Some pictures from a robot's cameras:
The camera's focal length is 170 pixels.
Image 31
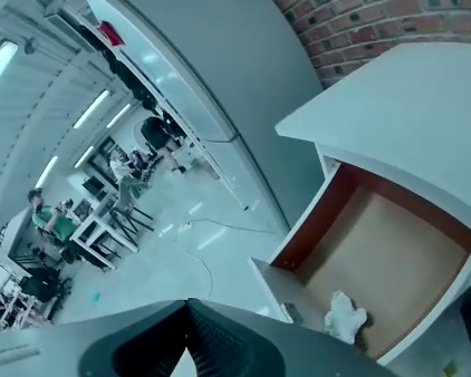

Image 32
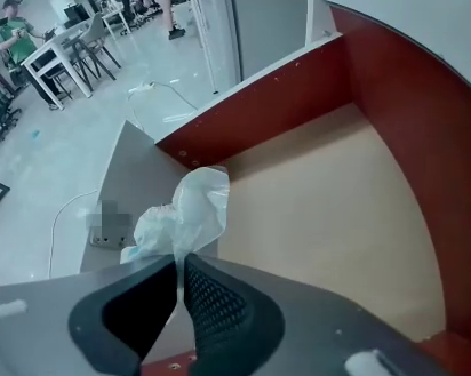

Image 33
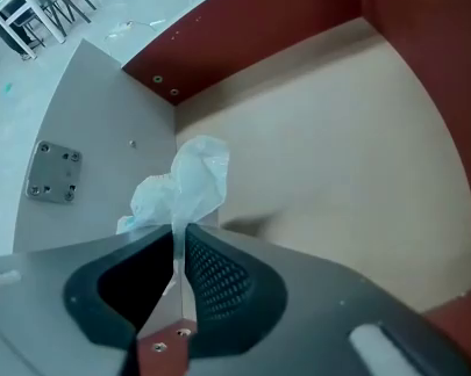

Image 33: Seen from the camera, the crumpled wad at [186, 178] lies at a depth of 0.1 m.
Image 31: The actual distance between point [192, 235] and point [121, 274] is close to 1.2 m.
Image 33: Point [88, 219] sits 0.1 m from the camera.
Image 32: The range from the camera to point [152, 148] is 0.2 m.
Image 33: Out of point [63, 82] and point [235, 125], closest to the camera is point [63, 82].
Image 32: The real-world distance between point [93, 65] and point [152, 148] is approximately 2.7 m.
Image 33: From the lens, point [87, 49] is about 0.1 m away.
